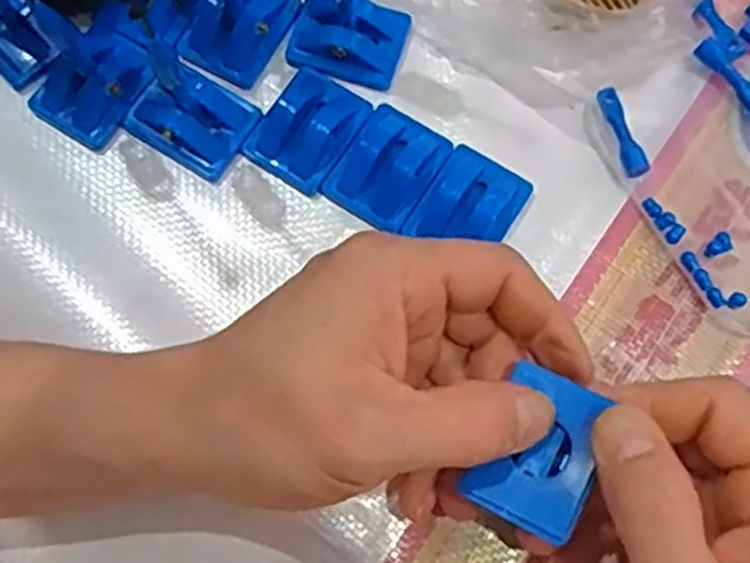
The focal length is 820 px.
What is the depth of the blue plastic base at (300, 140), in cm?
31.4
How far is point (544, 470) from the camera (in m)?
0.24
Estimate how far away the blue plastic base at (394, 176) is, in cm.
31.2
